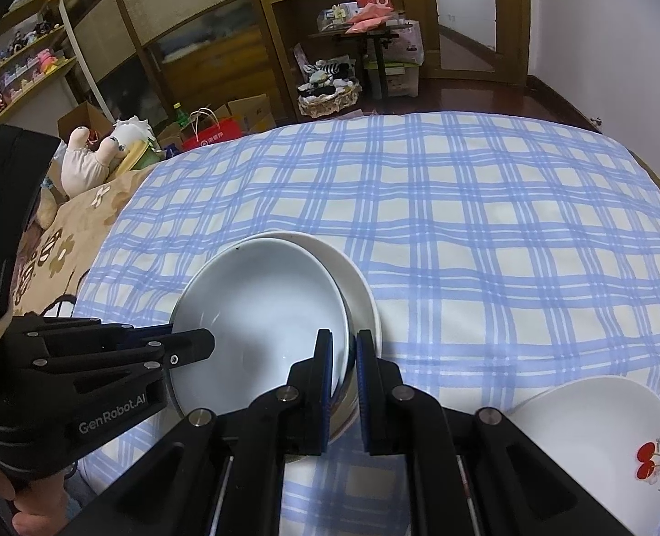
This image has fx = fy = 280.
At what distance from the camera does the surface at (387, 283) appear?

0.192 m

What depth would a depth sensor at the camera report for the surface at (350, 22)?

0.767 m

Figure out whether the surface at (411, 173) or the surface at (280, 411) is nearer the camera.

The surface at (280, 411)

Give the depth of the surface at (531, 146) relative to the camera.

0.252 m

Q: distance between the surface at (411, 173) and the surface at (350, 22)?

0.968 m

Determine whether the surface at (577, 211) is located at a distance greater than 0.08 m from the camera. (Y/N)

Y

